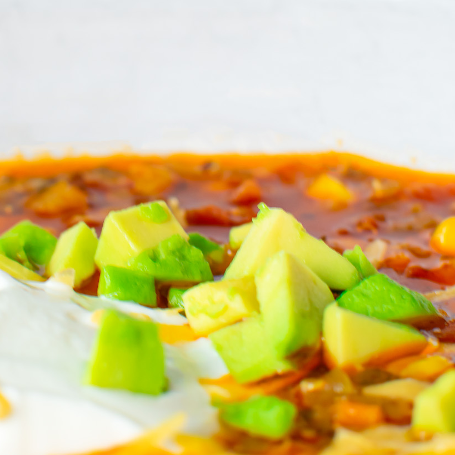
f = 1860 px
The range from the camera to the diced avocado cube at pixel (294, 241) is 10 inches.
